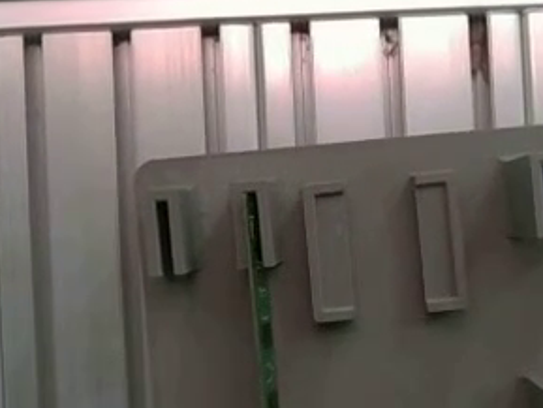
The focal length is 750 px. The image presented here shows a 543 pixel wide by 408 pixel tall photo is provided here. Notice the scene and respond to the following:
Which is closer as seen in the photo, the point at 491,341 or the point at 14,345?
the point at 491,341

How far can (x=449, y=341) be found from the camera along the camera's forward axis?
12.42 inches

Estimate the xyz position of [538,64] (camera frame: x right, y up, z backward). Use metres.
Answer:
(0.119, 0.062, -0.323)

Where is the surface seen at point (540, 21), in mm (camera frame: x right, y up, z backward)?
(120, 81, -324)

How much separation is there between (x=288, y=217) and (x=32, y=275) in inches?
4.61

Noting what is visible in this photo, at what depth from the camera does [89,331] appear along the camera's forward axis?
0.335 m

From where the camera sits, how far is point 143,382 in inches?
13.09

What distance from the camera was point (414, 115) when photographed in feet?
1.071

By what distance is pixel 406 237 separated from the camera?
317mm

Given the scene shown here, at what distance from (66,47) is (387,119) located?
0.147 meters

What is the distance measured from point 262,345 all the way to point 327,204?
6.4 cm

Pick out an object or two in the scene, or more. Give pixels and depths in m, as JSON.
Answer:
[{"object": "grey tray", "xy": [485, 313], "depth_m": 0.314}]

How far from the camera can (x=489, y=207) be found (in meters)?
0.315

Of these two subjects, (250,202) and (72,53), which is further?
(72,53)

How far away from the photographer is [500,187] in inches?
12.40

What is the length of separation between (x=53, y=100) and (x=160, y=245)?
89 mm

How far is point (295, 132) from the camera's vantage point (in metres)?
0.330
